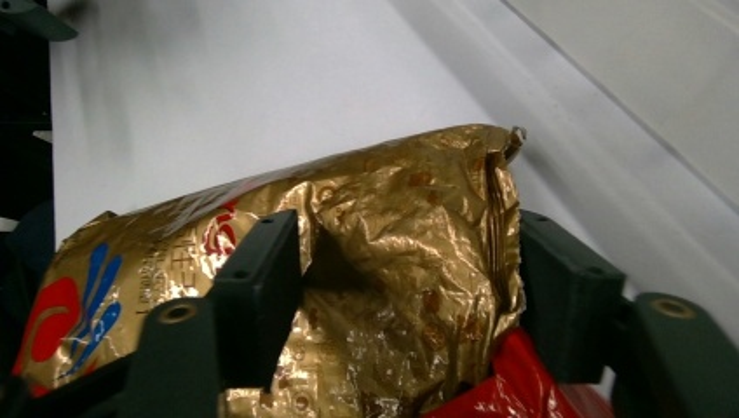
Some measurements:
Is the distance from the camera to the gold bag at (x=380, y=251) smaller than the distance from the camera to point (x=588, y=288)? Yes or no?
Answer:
no
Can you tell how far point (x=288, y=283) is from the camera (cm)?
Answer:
8 centimeters
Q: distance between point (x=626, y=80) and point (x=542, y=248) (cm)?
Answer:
7 centimeters
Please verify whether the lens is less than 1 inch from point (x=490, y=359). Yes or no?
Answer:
no
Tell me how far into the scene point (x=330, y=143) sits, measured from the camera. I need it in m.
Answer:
0.15 meters
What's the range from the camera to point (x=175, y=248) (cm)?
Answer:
12 centimeters
